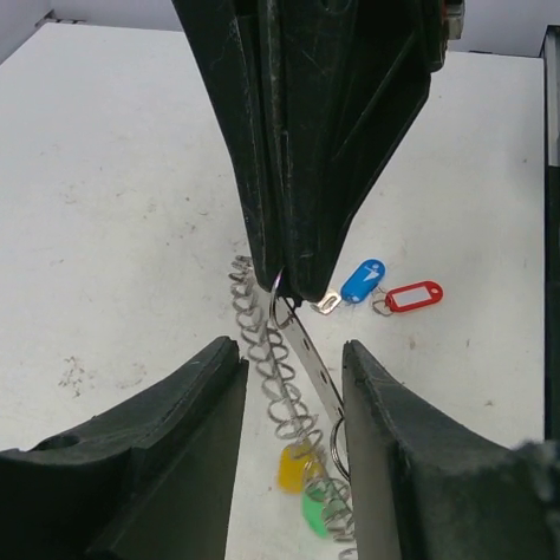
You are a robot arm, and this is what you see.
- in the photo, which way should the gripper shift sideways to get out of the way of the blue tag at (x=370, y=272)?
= left
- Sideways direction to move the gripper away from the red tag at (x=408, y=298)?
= left
